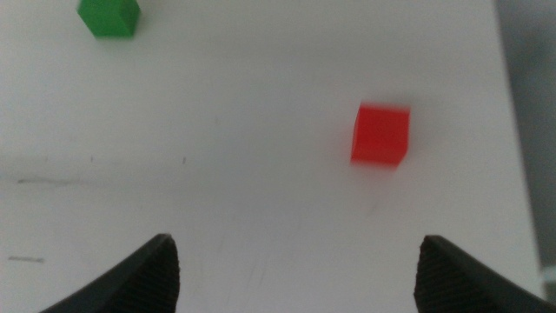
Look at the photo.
The depth of point column 459, row 105 minus the depth of the red cube at column 380, row 135 comes out to 58 mm.
Along the camera's viewing axis, point column 512, row 285 is 88 mm out.
Point column 540, row 289 has a depth from the camera of 358 mm.
Of point column 93, row 240 and point column 34, row 13, the one farther from the camera is point column 34, row 13.
The estimated distance from the red cube at column 380, row 135 to point column 459, row 105 is 123 mm.
The camera sees point column 19, row 232 at a depth of 413 mm.
